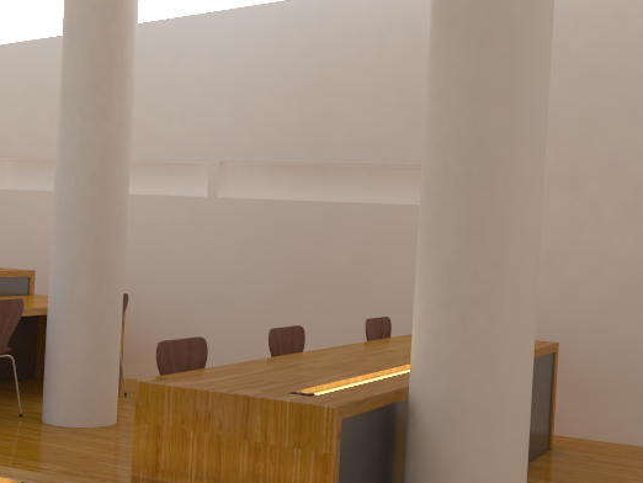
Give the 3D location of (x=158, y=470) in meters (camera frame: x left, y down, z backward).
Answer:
(0.56, 0.78, -3.72)

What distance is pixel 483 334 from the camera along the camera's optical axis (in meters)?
3.72

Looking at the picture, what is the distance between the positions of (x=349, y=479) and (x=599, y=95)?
3.90 meters

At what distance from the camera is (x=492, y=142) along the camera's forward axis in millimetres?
3713

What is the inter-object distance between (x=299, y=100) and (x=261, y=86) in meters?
0.32

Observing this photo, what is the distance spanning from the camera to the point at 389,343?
5684 millimetres

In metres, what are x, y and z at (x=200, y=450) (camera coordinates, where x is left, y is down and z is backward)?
(0.41, 0.70, -3.65)

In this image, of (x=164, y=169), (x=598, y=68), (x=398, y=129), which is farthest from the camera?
(x=164, y=169)

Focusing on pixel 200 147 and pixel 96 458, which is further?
pixel 200 147

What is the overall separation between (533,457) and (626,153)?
195 centimetres

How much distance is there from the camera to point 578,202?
6.79 metres

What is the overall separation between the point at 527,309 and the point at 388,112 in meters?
3.69

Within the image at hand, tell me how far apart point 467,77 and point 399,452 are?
138cm

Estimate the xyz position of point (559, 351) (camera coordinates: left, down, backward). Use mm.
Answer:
(-1459, 677, -6813)

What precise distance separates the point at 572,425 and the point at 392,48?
268cm

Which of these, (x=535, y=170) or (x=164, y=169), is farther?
(x=164, y=169)

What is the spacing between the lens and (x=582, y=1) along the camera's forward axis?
6802 millimetres

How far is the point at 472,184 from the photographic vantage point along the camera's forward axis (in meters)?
3.72

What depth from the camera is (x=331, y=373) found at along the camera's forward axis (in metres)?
4.25

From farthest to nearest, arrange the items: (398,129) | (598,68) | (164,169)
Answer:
(164,169), (398,129), (598,68)

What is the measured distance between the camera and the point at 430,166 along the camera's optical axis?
3832mm

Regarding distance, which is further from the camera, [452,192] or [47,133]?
[47,133]

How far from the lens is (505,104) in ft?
12.2
